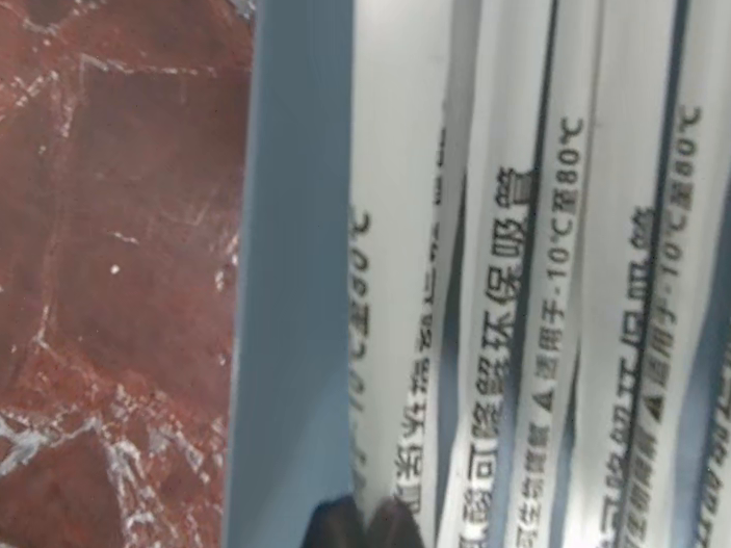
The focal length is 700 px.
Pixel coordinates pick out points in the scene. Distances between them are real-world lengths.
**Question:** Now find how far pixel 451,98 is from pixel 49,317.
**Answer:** That's roughly 102 millimeters.

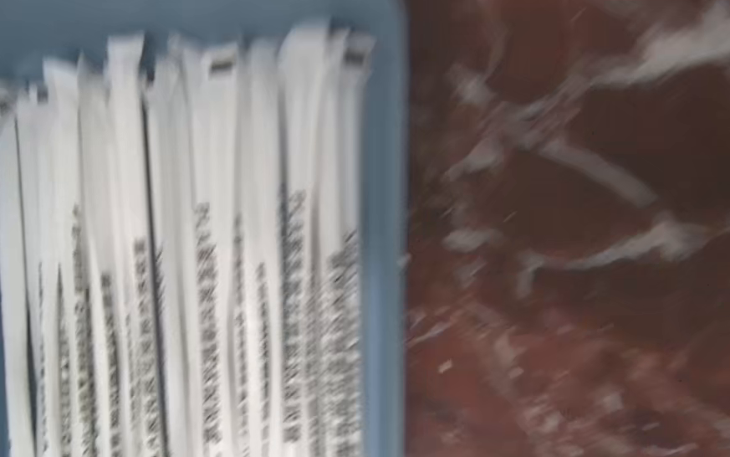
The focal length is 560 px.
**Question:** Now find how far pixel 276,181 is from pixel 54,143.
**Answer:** That's roughly 95 millimeters.

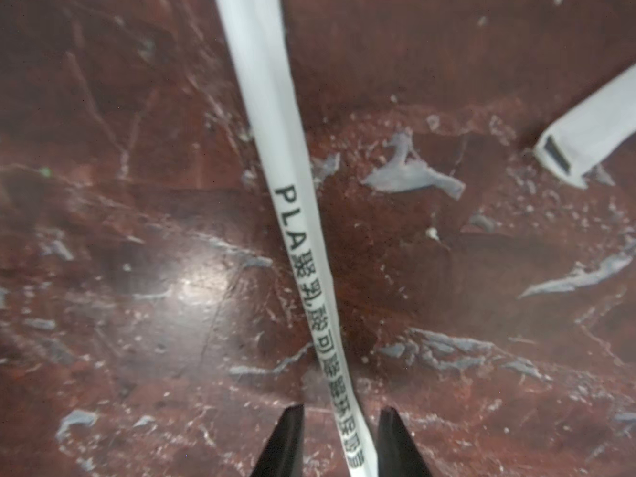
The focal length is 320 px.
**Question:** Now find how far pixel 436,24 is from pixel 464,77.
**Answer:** That's roughly 13 millimeters.

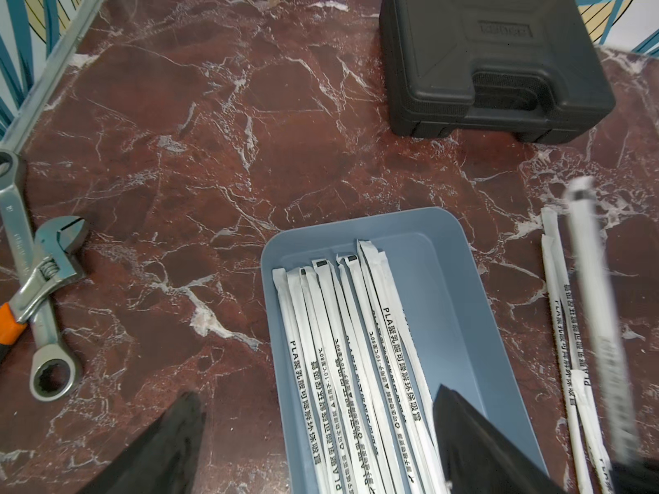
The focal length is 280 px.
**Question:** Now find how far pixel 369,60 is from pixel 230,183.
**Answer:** That's roughly 240 millimeters.

